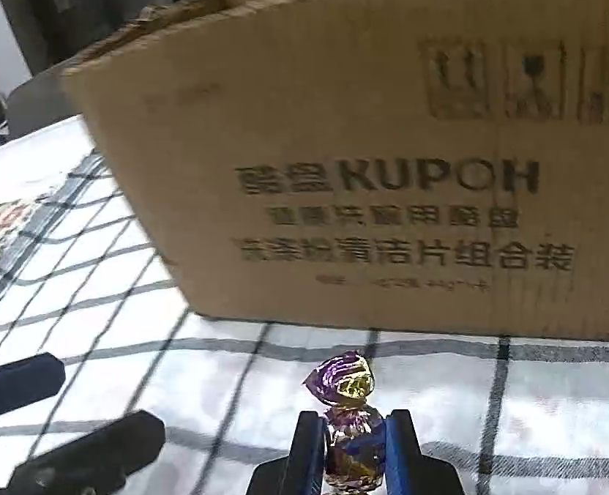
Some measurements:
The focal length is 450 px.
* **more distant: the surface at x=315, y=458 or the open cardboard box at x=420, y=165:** The open cardboard box at x=420, y=165.
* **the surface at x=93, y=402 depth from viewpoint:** 225 mm.
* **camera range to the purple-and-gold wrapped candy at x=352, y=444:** 109 mm.
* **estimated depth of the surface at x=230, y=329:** 237 mm.
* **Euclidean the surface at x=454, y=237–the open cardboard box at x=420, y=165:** 32 mm.
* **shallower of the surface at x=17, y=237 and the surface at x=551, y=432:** The surface at x=551, y=432.
